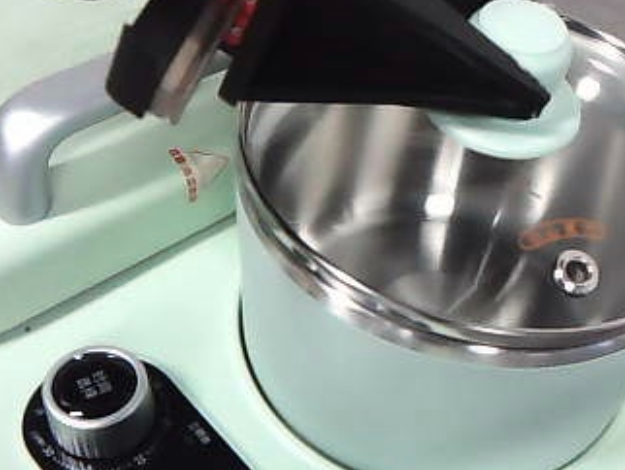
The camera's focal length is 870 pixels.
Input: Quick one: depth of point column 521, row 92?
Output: It's roughly 234 mm from the lens.
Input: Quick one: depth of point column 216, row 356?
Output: It's roughly 324 mm from the lens.
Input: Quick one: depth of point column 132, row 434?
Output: It's roughly 289 mm from the lens.
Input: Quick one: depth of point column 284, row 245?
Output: It's roughly 243 mm from the lens.
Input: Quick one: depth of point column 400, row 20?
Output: It's roughly 222 mm from the lens.
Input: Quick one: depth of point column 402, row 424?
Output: It's roughly 260 mm from the lens.
